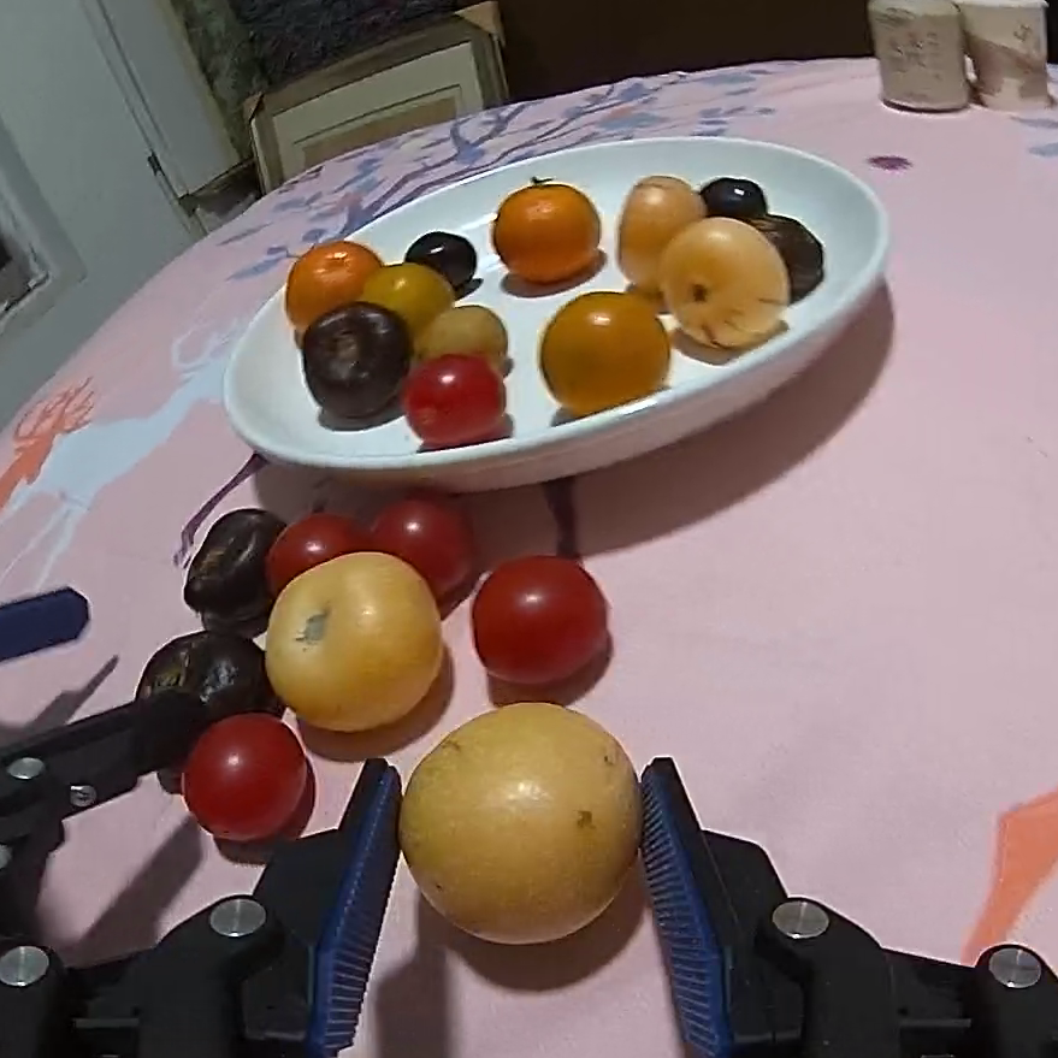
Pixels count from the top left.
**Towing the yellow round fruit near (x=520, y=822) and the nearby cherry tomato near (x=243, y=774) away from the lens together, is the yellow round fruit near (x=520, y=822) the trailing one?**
yes

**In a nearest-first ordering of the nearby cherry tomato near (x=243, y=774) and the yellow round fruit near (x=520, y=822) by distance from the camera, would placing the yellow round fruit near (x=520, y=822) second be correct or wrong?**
wrong

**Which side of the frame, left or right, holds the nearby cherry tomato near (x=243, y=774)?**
left

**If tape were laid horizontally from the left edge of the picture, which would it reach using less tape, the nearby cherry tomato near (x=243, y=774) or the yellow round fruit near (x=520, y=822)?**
the nearby cherry tomato

